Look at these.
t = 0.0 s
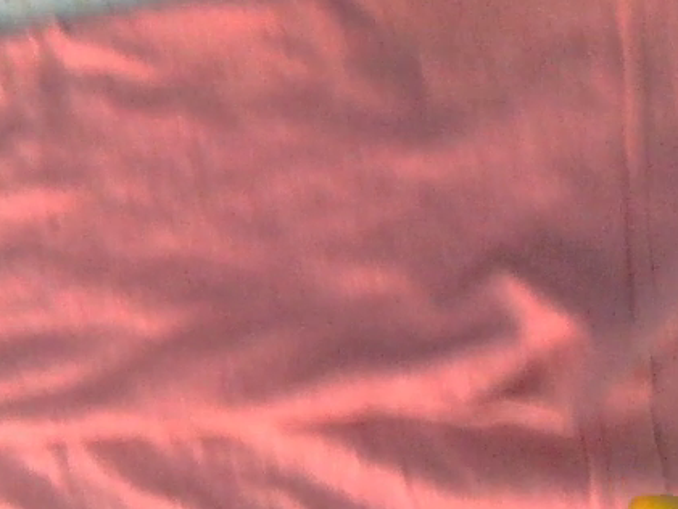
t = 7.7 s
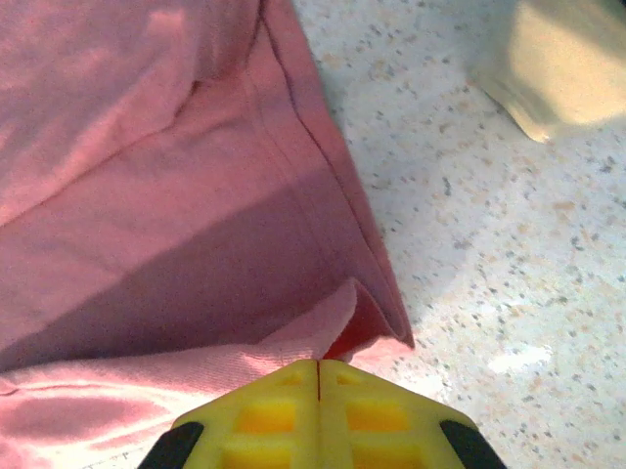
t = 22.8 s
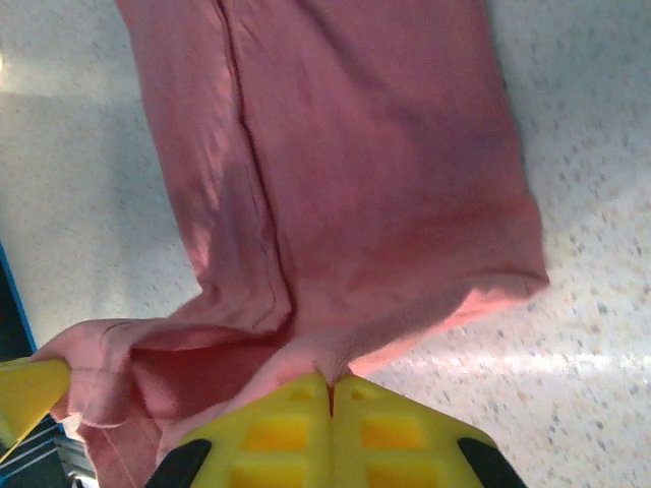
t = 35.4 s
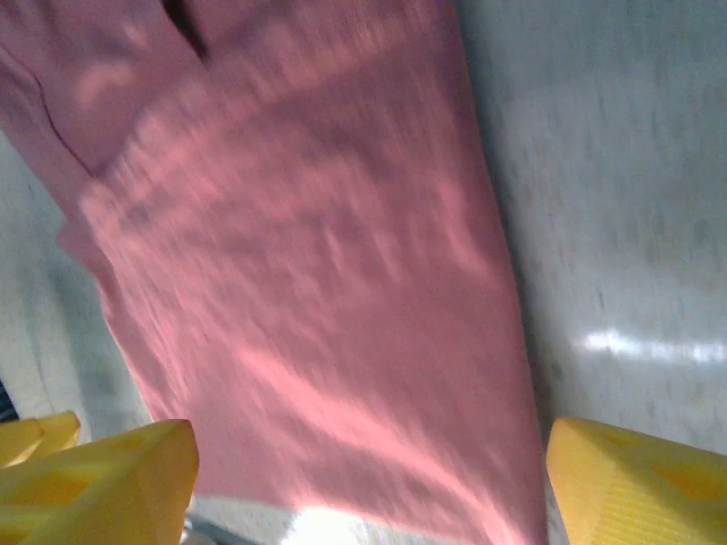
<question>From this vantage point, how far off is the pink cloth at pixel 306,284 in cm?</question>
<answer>Maybe 17.8 cm.</answer>
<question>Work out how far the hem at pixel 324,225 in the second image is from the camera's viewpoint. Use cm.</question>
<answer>It's 17.0 cm away.</answer>
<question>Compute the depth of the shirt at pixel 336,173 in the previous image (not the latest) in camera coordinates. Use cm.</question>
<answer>Close to 23.0 cm.</answer>
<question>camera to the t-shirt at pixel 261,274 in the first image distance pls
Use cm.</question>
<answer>About 20.7 cm from the camera.</answer>
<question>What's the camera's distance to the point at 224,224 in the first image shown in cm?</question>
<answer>Around 20.9 cm.</answer>
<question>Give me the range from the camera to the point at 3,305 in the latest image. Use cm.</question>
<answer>The camera is 49.0 cm from the point at 3,305 in the latest image.</answer>
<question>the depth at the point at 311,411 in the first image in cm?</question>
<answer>Depth: 20.2 cm.</answer>
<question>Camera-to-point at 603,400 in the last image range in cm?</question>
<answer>It's 14.0 cm away.</answer>
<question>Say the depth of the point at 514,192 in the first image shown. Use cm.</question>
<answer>It's roughly 20.0 cm from the lens.</answer>
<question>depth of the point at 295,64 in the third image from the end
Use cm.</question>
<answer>About 16.2 cm from the camera.</answer>
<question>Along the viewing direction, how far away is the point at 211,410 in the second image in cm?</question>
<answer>Maybe 6.7 cm.</answer>
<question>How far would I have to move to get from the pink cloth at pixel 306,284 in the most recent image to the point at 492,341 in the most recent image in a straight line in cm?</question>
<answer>Roughly 7.6 cm in a straight line.</answer>
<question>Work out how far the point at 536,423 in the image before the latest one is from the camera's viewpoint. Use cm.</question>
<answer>19.9 cm from the camera.</answer>
